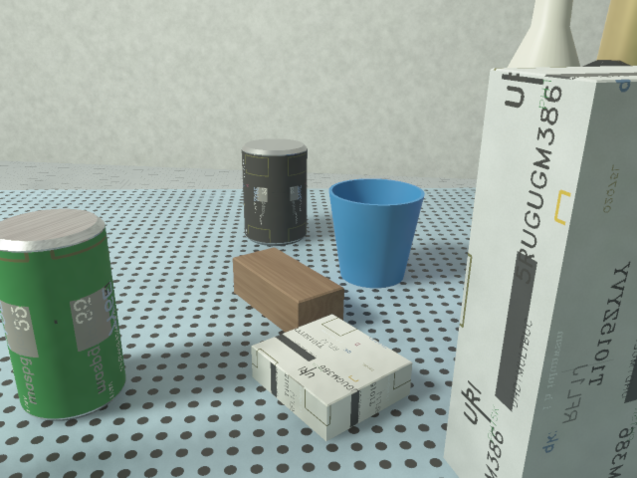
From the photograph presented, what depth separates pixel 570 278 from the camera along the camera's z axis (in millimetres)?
220

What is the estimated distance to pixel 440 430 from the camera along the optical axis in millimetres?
343

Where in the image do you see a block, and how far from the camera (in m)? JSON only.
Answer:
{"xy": [286, 289], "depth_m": 0.441}

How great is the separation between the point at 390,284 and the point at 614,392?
0.932 ft

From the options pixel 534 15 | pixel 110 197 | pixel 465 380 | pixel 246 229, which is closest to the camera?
pixel 465 380

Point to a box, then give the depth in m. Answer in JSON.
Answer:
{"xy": [330, 374], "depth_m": 0.351}

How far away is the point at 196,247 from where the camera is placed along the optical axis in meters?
0.620

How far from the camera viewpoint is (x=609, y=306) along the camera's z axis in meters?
0.234

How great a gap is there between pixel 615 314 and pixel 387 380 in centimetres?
15.5

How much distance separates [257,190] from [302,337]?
9.84 inches

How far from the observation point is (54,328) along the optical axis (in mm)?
320

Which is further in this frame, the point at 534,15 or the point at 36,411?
the point at 534,15

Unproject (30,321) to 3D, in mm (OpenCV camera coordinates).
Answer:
(-166, 47, 317)

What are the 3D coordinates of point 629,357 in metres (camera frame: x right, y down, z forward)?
(0.142, 0.054, 0.251)

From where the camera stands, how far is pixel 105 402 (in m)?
0.355

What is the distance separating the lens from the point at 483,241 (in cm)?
26.1

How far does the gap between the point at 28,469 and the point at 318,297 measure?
0.222m

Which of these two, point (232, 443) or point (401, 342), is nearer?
point (232, 443)

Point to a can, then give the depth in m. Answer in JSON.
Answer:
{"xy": [60, 313], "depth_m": 0.319}

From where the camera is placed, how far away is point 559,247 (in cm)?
21.5
